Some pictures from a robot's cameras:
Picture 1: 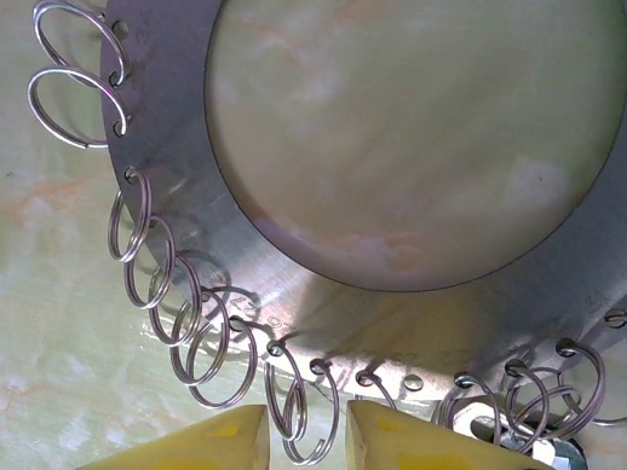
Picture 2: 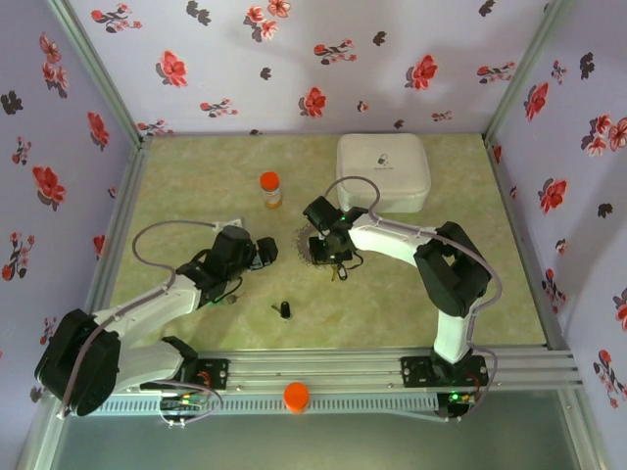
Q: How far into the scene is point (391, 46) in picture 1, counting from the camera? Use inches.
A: 4.0 in
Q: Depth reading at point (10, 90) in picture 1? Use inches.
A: 4.7 in
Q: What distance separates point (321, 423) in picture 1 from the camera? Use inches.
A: 4.9 in
